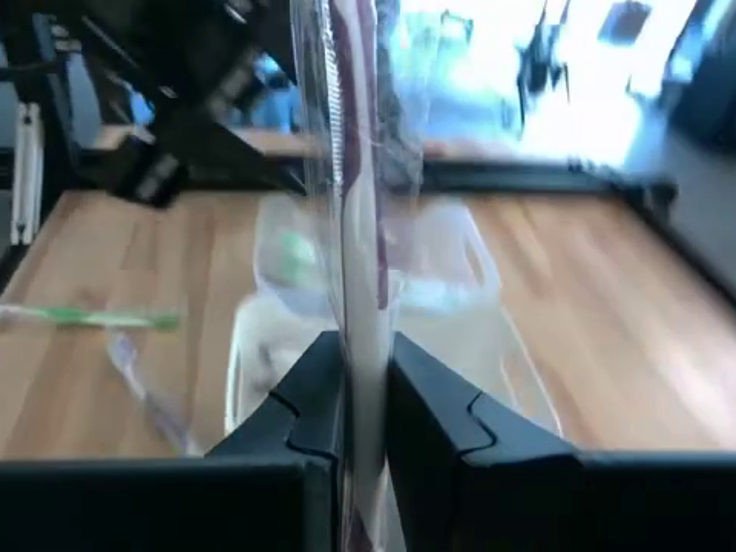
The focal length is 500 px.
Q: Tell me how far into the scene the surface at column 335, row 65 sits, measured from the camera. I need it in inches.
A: About 3.3 in.
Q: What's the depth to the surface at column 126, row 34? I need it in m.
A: The surface at column 126, row 34 sits about 0.244 m away.
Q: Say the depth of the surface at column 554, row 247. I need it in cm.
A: 60.2 cm, roughly.
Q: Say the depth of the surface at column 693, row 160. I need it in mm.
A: 3035 mm, roughly.
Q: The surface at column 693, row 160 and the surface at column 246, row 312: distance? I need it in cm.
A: Straight line: 339.9 cm.
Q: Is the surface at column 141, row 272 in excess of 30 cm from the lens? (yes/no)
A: Yes.
